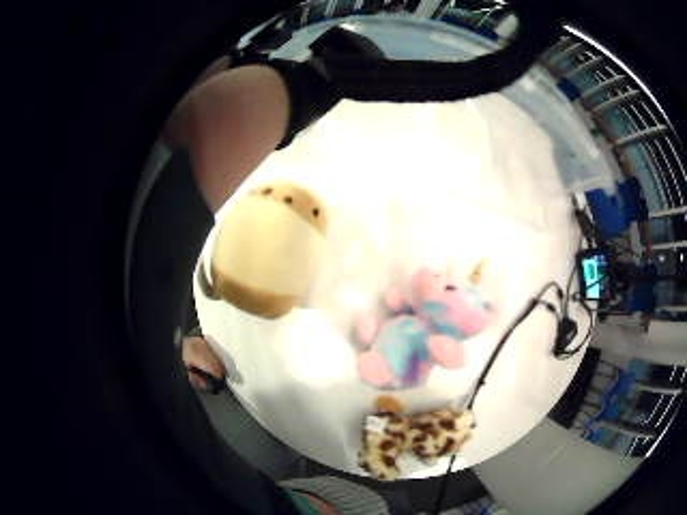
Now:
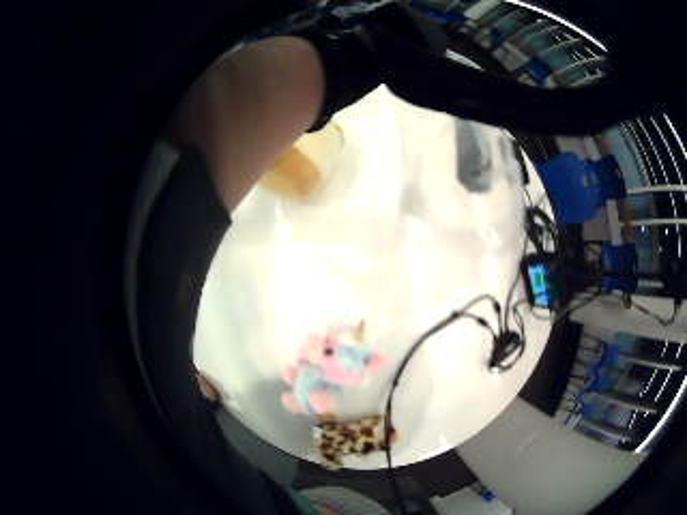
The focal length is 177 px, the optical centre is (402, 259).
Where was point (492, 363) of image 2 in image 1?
[556, 352]
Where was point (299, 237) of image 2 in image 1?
[422, 172]
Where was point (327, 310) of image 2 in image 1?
[444, 247]
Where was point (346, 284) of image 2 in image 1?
[465, 226]
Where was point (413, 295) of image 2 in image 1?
[510, 257]
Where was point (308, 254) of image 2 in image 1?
[430, 188]
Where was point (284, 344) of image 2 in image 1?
[379, 282]
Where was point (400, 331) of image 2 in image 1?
[497, 292]
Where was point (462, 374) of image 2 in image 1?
[533, 357]
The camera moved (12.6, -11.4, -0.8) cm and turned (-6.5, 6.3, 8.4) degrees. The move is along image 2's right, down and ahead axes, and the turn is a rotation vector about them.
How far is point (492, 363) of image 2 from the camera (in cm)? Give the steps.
In image 1: (556, 352)
Lens distortion: too large to triangulate
Depth by eye ≈ 30.5 cm
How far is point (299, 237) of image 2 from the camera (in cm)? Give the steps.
In image 1: (422, 172)
Lens distortion: too large to triangulate
Depth by eye ≈ 21.5 cm
